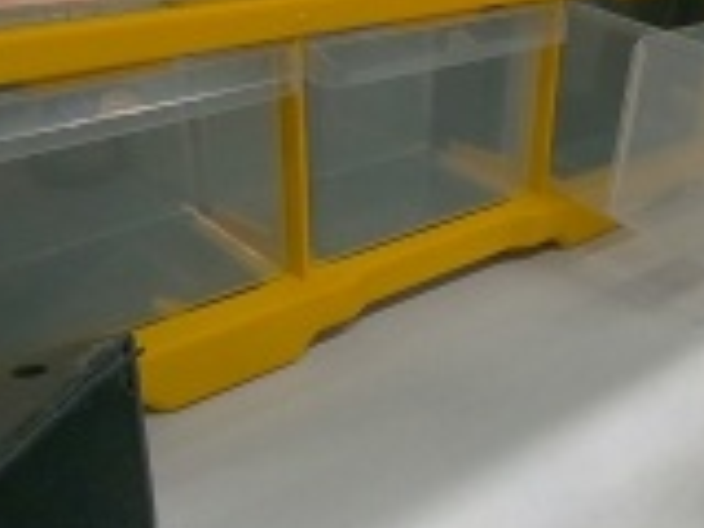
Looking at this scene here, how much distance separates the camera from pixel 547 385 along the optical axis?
321mm

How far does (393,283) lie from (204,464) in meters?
0.103

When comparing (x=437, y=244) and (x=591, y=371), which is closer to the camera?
(x=591, y=371)

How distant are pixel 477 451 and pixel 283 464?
5.8 centimetres

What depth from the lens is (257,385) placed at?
320 millimetres

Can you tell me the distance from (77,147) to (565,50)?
0.192 m

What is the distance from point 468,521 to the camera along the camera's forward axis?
0.261 meters

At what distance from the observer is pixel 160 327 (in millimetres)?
305

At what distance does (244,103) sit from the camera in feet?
0.934

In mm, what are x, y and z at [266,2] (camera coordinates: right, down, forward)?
(-23, -75, 283)

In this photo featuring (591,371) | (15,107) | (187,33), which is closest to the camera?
(15,107)

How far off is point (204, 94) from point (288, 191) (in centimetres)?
5.5

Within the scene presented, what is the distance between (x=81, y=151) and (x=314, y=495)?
0.376 feet

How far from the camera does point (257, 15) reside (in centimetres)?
28.1

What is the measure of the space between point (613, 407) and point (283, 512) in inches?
4.55

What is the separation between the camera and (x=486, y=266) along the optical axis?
0.398m

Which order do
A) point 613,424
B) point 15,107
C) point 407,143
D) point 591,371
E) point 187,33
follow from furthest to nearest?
1. point 407,143
2. point 591,371
3. point 613,424
4. point 187,33
5. point 15,107

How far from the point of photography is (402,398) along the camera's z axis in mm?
314

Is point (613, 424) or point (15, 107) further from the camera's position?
point (613, 424)

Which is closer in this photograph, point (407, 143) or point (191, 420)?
point (191, 420)

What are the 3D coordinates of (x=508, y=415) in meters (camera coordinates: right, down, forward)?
(0.051, 0.049, 0.304)

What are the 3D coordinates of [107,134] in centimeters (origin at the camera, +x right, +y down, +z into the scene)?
(-6.2, -3.3, 26.2)

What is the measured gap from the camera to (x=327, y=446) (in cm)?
29.2
